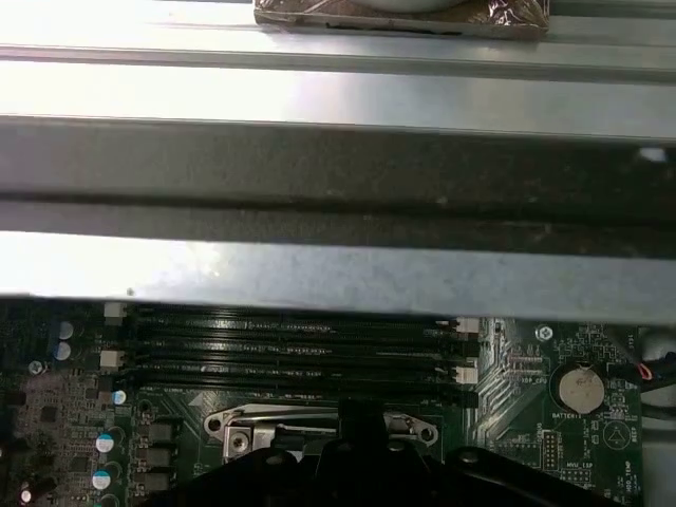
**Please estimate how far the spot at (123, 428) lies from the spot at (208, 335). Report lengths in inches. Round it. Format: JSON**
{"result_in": 2}

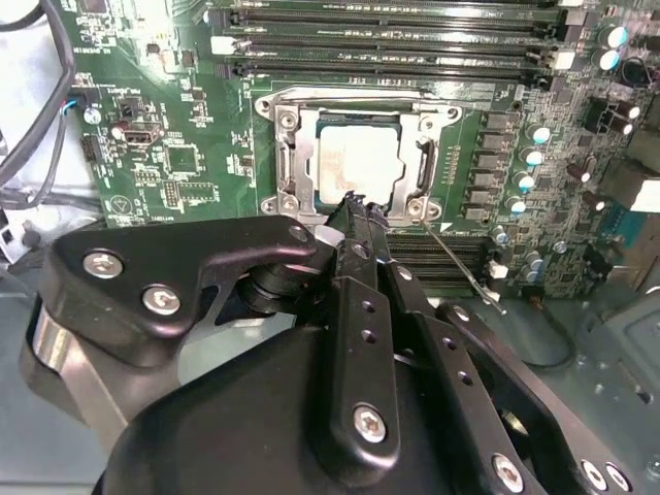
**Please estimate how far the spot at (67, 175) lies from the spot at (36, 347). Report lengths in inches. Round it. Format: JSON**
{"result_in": 8}

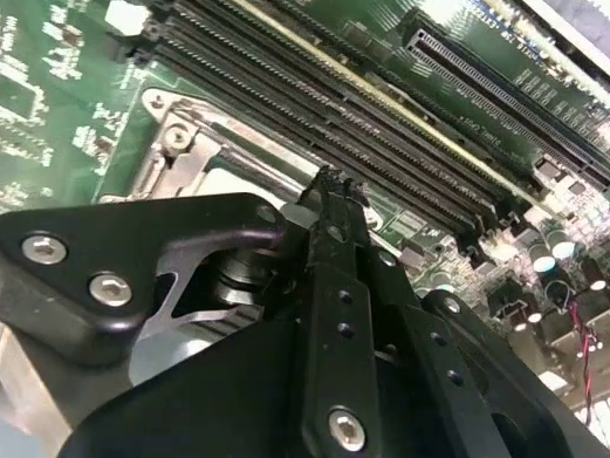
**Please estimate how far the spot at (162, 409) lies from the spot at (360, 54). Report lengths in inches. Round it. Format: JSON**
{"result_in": 5}

